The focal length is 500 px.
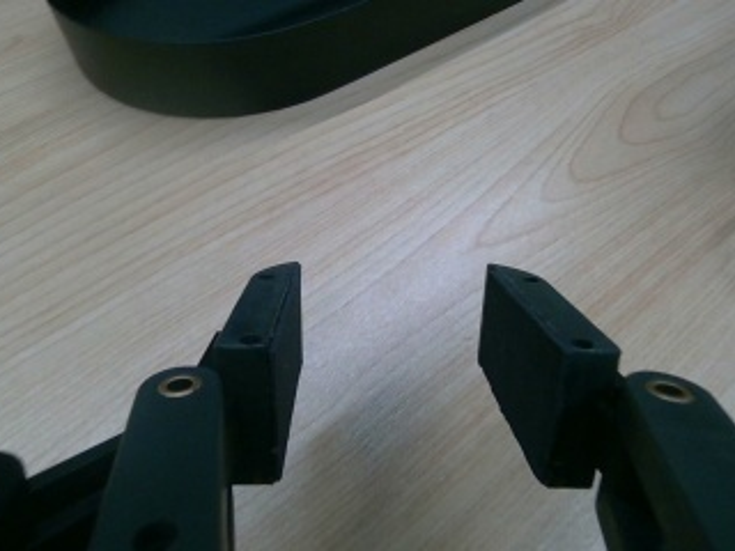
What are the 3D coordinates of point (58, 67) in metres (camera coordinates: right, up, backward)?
(-0.134, 0.090, -0.209)

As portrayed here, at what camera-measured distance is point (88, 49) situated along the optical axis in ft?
0.591

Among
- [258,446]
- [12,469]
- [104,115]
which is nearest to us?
[12,469]

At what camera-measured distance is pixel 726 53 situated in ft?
0.709

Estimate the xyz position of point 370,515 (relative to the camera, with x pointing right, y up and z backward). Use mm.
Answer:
(1, -54, -112)

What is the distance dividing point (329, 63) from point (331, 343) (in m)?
0.114

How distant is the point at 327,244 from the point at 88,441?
0.085m

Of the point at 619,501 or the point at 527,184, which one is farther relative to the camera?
the point at 527,184

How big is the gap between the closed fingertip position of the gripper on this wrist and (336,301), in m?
0.033

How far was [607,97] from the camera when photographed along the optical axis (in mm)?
199

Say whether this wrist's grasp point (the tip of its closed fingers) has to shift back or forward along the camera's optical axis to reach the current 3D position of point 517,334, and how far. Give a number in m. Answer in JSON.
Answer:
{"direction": "back", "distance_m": 0.027}

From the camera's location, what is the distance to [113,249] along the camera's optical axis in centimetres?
15.4

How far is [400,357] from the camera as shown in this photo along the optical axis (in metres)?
0.135

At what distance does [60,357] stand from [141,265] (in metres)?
0.035

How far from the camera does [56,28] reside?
22.6 cm

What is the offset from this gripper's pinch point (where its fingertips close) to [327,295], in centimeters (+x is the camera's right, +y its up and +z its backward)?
(-1.6, 0.2, -3.2)

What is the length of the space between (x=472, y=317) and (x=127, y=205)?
0.118 meters

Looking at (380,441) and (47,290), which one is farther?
(47,290)

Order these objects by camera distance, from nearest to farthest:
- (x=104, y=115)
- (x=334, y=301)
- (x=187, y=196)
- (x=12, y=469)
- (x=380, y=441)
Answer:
(x=12, y=469), (x=380, y=441), (x=334, y=301), (x=187, y=196), (x=104, y=115)

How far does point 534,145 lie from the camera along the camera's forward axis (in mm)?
183

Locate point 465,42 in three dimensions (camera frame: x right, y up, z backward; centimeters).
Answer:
(4.3, 10.3, -22.2)

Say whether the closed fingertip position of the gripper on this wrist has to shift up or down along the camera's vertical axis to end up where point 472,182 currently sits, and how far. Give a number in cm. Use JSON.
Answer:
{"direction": "up", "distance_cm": 3.9}

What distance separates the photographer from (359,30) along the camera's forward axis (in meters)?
0.190

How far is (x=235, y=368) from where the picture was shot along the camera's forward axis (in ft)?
0.239

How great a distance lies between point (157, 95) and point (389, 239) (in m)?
0.106

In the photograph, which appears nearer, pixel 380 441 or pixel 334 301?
pixel 380 441

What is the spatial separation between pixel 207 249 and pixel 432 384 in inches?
3.16
